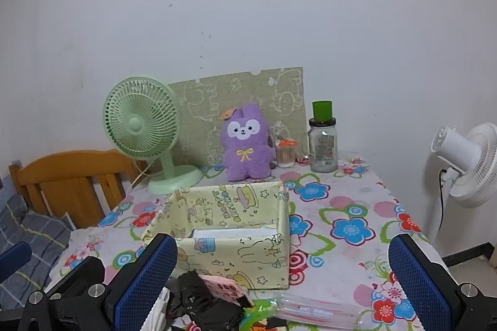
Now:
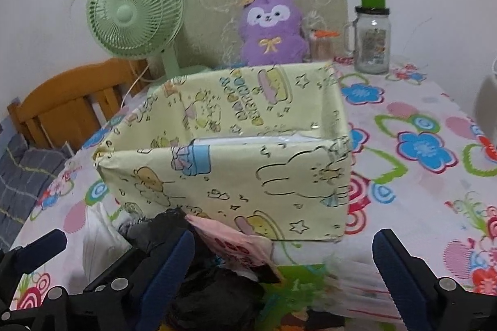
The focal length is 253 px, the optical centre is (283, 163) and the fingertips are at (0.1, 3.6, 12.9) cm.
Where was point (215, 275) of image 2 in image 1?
[218, 301]
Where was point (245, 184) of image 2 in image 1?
[232, 257]
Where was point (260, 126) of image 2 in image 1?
[239, 222]
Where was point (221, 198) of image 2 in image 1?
[219, 265]
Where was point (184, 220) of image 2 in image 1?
[198, 277]
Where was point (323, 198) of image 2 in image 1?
[272, 263]
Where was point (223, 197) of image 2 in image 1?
[220, 264]
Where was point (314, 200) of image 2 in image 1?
[268, 265]
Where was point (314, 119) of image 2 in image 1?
[273, 217]
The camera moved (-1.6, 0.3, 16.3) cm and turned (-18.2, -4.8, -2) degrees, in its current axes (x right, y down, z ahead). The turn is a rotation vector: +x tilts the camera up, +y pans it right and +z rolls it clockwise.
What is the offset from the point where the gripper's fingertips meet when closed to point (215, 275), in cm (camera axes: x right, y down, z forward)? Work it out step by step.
In image 1: (218, 301)
Lens distortion: too large to triangulate
Depth by eye ≈ 13.5 cm
Right of the camera ≈ -4.0 cm
Down from the camera ≈ 6.6 cm
Offset = (right, down, depth) − fingertips = (-4.0, 6.6, 13.5) − (0.1, 3.6, 12.9) = (-4.1, 3.0, 0.6) cm
Would the fingertips close on that exact spot? no
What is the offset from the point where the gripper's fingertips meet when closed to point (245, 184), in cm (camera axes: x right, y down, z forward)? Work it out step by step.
In image 1: (232, 257)
Lens distortion: too large to triangulate
Depth by eye ≈ 16.0 cm
Right of the camera = (x − centre x) × depth ÷ focal length = (245 − 283) × 16.0 ÷ 253 = -2.4 cm
Down from the camera = (y − centre y) × depth ÷ focal length = (184 − 163) × 16.0 ÷ 253 = 1.3 cm
Offset = (right, down, depth) − fingertips = (-2.4, 1.3, 16.0) − (0.1, 3.6, 12.9) = (-2.5, -2.3, 3.1) cm
Would the fingertips close on that exact spot? no
